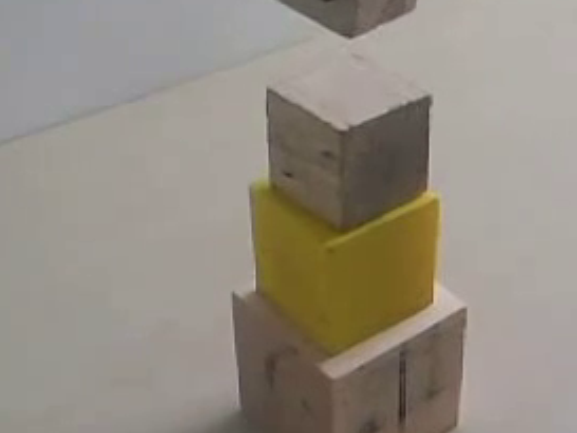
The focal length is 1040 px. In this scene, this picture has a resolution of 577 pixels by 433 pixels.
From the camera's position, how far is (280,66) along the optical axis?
85.5cm

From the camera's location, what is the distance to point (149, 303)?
609 millimetres

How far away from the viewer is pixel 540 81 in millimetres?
818

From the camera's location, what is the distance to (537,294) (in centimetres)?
60.0

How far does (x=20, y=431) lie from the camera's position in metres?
0.53

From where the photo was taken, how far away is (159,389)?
0.55m

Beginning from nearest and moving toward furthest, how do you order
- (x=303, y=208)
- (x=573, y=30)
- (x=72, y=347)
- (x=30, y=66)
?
(x=303, y=208)
(x=72, y=347)
(x=30, y=66)
(x=573, y=30)

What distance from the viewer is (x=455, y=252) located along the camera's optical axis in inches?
25.05

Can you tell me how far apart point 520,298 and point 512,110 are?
224mm

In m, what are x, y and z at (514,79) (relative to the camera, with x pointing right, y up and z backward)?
(0.181, 0.110, -0.823)

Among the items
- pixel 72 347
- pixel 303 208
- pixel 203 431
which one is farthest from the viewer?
pixel 72 347

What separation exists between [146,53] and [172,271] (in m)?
0.23

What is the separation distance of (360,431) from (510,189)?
279mm

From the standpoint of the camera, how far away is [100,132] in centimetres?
77.8

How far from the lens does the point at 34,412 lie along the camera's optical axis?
0.54m

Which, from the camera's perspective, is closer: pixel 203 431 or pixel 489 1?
pixel 203 431

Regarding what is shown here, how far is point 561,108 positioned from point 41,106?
38.6cm

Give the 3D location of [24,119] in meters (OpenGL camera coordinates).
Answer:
(-0.191, 0.070, -0.768)

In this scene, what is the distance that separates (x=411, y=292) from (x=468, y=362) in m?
0.11

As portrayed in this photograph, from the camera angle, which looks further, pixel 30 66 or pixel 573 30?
pixel 573 30

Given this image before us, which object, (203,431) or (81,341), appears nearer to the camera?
(203,431)

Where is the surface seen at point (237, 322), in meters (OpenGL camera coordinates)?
(-0.024, -0.051, -0.499)

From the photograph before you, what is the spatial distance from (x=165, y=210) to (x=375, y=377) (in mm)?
271
